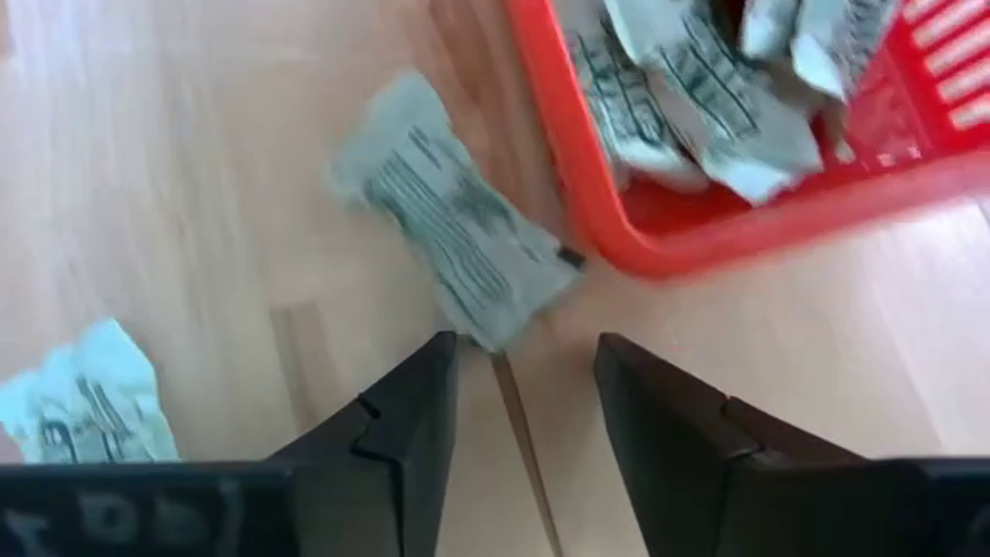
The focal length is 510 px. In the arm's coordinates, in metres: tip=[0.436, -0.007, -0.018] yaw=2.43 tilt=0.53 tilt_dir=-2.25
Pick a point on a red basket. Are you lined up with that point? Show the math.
Red basket: at (933, 54)
Where the gripper would land: (539, 361)
Gap right in the image ≈ 0.086 m
Gap up in the image ≈ 0.065 m
Image right, in the arm's axes = (cos(yaw), sin(yaw)) = (cos(2.43), sin(2.43)) = (-0.757, 0.653)
Image up, in the arm's axes = (-sin(yaw), cos(yaw)) = (-0.653, -0.757)
Move = gap right · image right + gap up · image up = 0.086 · (-0.757, 0.653) + 0.065 · (-0.653, -0.757) = (-0.108, 0.007) m
Target = tip + move = (0.436, -0.007) + (-0.108, 0.007) = (0.328, 0.000) m
Distance to move = √((-0.108)² + 0.007²) = 0.108 m
Lined up (within 0.02 m)? 0.108 ≥ 0.02, so no
